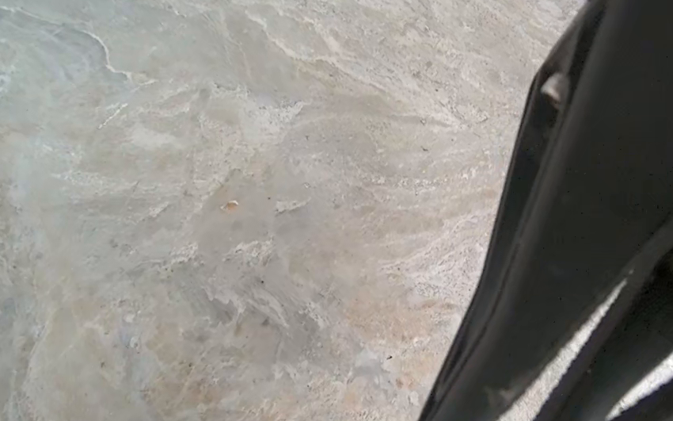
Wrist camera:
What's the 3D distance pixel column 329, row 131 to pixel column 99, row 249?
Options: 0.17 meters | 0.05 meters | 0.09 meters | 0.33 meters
0.17 meters

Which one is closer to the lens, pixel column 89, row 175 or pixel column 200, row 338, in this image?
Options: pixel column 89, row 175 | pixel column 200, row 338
pixel column 200, row 338

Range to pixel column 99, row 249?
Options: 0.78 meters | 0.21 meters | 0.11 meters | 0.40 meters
0.40 meters

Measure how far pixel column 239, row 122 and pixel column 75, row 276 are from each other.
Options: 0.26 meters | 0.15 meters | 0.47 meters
0.15 meters

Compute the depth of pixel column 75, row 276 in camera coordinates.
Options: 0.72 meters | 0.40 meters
0.40 meters

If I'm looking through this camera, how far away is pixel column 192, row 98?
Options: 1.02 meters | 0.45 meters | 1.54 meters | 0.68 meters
0.45 meters

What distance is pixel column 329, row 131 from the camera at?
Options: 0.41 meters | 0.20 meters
0.41 meters

